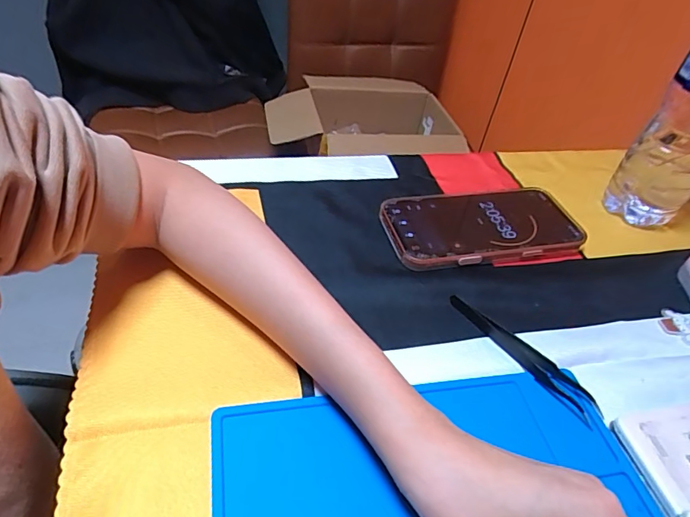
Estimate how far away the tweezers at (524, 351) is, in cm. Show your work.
Opposite edges: (450, 297), (585, 410)
Actual size across the view ≈ 11.7 cm
Size in the image = √((585 - 450)² + (410 - 297)²) = 176 px
Focal length ≈ 460 px
Depth = focal length · actual size / size in the image = 460 · 11.7 / 176 = 30.6 cm
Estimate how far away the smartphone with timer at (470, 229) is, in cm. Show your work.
Opposite edges: (387, 236), (574, 221)
Actual size across the view ≈ 16.1 cm
Size in the image = √((574 - 387)² + (236 - 221)²) = 188 px
Depth = focal length · actual size / size in the image = 460 · 16.1 / 188 = 39.4 cm
